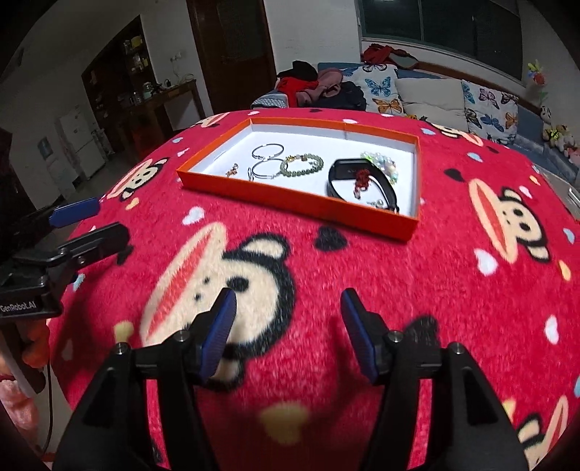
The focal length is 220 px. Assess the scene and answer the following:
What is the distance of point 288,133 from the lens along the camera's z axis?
0.363m

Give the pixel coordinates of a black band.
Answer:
(384,184)

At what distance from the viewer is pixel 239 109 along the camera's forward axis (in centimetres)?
221.9

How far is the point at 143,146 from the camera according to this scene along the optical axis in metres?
2.155

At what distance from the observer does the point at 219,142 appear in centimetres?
32.8

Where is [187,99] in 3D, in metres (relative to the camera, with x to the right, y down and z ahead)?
(-1.266, -1.685, 2.137)

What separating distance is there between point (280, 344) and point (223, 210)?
6.36 inches

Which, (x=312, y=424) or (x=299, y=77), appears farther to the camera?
(x=299, y=77)

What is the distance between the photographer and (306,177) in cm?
26.4

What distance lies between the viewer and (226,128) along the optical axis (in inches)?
17.91

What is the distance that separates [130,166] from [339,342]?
3.319 metres

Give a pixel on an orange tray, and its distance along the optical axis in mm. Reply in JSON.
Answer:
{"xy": [297, 203], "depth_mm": 212}

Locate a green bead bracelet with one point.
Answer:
(303, 162)

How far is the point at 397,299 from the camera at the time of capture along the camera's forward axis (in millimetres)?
152

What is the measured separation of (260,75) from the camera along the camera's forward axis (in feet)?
6.023

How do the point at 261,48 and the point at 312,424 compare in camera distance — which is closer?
the point at 312,424

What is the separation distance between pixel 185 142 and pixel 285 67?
1.817 metres

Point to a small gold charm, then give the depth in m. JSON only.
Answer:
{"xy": [233, 170], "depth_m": 0.299}

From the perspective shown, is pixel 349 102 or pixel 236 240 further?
pixel 349 102

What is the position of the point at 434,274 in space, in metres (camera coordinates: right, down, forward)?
(0.123, 0.033, 0.159)

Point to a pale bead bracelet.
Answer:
[381, 161]

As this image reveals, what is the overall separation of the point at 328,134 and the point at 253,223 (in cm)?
21.2
